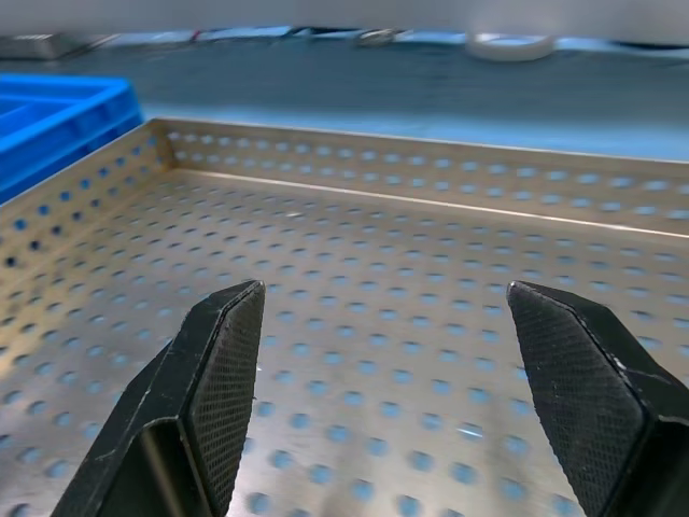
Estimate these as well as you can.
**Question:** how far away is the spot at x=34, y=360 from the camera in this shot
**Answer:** 19.6 cm

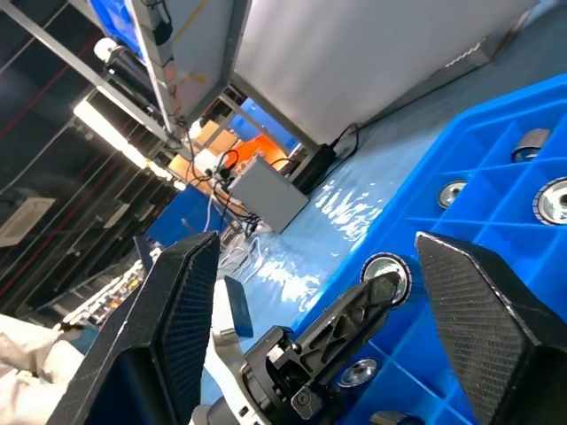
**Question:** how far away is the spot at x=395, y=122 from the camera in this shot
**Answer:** 74.1 cm

